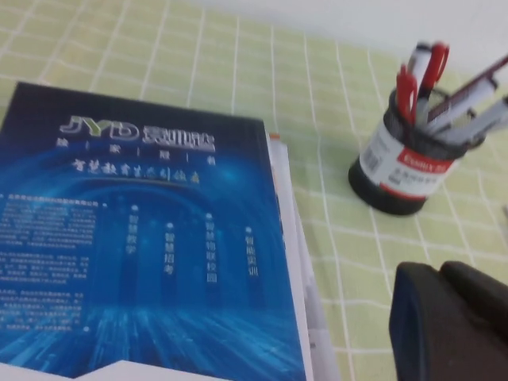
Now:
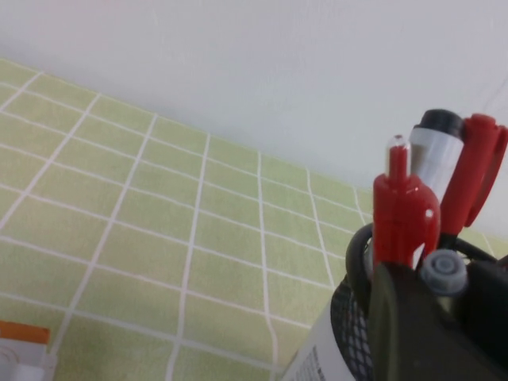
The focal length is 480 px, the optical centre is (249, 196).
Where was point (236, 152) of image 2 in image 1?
[322, 42]
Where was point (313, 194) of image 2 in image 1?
[372, 65]
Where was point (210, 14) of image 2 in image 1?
out of view
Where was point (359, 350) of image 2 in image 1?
on the gripper
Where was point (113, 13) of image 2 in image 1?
out of view
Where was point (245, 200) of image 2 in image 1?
[332, 74]
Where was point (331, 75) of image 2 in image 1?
out of view
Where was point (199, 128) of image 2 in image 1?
[297, 28]
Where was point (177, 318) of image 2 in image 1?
[313, 135]
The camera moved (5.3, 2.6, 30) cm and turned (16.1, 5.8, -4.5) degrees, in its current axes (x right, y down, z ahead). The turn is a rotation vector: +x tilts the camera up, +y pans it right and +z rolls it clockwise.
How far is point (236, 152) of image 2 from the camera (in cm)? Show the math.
Same point in image 1: (322, 42)
Lens distortion: small
With the camera's turn undone = (322, 42) rotated by (-16.1, -5.8, 4.5) degrees = (276, 187)
Shift in x = 276 - 236 = 40 px
Pixels from centre = 276 - 249 = 27 px
Depth = (focal length × move right - pixels from centre × move ahead) / shift = (480 × 5.3 - 27 × 30) / 40 = (2544 - 810) / 40 = 1734 / 40 = 43.4 cm
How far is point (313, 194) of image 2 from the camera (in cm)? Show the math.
Same point in image 1: (372, 65)
Lens distortion: small
With the camera's turn undone = (372, 65) rotated by (-16.1, -5.8, 4.5) degrees = (322, 212)
Shift in y = 212 - 194 = 18 px
Pixels from centre = 212 - 196 = 16 px
Depth = (focal length × move down - pixels from centre × move ahead) / shift = (480 × 2.6 - 16 × 30) / 18 = (1248 - 480) / 18 = 768 / 18 = 42.7 cm
